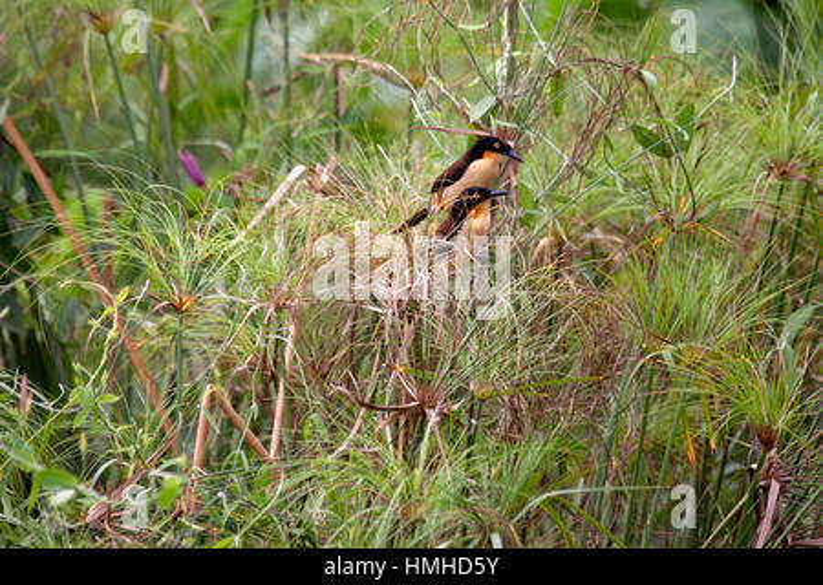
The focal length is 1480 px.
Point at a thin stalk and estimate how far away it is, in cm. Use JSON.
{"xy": [61, 125], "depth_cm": 192.2}
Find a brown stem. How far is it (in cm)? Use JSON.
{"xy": [242, 426], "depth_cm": 152.8}
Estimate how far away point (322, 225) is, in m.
1.576
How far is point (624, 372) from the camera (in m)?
1.534
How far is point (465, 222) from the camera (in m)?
1.503
